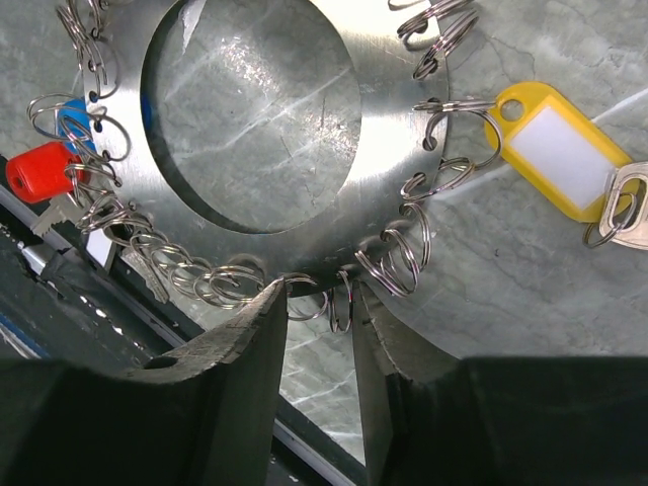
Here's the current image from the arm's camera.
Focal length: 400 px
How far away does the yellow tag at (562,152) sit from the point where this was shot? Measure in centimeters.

11.4

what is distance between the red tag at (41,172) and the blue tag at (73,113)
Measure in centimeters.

3.3

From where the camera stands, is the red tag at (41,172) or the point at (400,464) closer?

point at (400,464)

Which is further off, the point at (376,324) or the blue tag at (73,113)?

blue tag at (73,113)

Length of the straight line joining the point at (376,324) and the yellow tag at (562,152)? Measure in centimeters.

7.4

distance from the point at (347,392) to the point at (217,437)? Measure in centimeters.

11.4

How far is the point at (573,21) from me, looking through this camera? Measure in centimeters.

10.5

